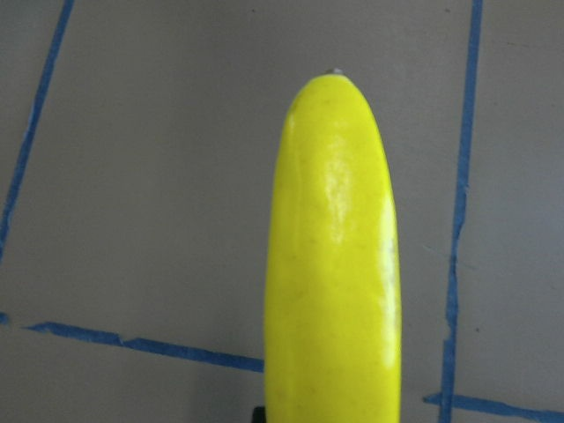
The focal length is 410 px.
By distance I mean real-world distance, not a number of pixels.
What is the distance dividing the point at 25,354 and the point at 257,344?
0.199 meters

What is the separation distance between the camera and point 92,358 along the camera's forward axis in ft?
1.125

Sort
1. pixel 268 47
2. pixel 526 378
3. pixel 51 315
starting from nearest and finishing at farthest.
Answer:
1. pixel 526 378
2. pixel 51 315
3. pixel 268 47

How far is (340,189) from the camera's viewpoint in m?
0.121

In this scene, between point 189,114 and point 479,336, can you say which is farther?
point 189,114

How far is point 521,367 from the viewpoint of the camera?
32.9 centimetres

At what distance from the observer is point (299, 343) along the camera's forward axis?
11.5 centimetres

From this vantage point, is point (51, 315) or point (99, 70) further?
point (99, 70)

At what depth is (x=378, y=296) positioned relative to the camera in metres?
0.115

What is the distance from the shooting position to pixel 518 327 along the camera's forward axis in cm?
33.5

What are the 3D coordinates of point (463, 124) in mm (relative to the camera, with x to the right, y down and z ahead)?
(165, -78, 372)

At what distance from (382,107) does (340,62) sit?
0.197ft

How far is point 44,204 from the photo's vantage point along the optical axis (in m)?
0.371

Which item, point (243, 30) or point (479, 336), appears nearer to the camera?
point (479, 336)

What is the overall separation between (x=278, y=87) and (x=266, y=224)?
13.1 cm

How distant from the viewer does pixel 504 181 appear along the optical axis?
0.360 metres

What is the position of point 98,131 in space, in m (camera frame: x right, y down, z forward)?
(-0.174, -0.074, 0.383)

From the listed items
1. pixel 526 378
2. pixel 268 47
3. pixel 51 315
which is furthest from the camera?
pixel 268 47

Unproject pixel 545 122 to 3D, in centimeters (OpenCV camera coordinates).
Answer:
(23.9, -8.0, 37.0)

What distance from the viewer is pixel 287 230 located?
0.400 ft

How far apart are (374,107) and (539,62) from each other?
0.162 metres

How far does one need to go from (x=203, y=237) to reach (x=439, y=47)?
0.285 m

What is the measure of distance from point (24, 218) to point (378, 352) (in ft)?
1.205
